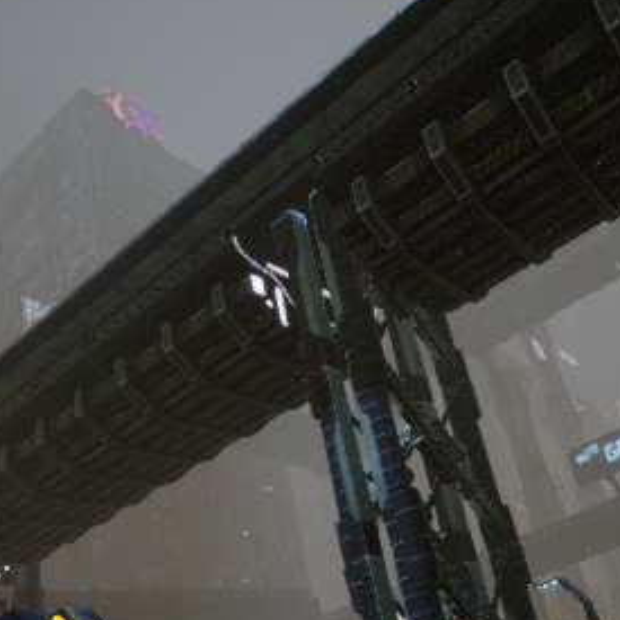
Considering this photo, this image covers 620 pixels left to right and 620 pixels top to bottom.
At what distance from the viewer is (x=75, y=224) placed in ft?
220

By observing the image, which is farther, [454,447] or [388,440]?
[454,447]

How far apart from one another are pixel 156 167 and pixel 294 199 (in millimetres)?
67172

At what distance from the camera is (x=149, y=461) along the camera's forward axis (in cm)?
1546

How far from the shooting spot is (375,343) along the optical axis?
34.8 ft

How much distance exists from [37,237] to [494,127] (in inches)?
2625

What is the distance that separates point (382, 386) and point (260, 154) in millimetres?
3988

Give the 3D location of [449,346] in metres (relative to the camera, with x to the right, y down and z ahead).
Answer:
(2.54, 0.68, 12.82)

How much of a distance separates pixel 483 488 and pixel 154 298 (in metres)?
6.60

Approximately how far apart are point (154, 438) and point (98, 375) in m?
1.56

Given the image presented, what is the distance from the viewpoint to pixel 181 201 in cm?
1221

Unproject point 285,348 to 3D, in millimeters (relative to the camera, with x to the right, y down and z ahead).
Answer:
(-346, 740, 12872)

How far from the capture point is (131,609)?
36.8 meters

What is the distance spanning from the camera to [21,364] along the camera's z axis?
15362 mm

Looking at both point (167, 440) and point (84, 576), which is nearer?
point (167, 440)

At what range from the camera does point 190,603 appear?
129 feet

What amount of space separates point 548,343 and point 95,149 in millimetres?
42427

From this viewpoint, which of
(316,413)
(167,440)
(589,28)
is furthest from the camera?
(167,440)

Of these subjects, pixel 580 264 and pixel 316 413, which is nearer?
pixel 316 413

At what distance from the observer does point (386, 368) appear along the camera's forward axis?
10.5 m

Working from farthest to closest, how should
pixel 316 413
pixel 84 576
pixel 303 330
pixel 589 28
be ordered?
pixel 84 576, pixel 303 330, pixel 316 413, pixel 589 28

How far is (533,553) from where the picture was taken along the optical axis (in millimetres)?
37423

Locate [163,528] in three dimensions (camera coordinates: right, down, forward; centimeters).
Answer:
(-1014, 1584, 5246)
